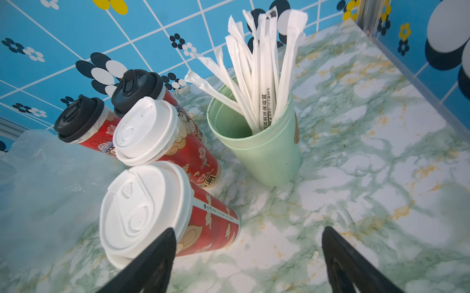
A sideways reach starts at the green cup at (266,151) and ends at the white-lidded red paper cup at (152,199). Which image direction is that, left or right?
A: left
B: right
A
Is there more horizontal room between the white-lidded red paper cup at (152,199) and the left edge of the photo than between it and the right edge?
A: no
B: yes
A
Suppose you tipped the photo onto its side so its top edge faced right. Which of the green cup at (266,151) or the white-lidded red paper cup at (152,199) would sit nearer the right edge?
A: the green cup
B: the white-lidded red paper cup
A
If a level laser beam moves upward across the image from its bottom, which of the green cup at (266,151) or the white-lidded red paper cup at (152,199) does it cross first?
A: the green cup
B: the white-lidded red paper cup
B
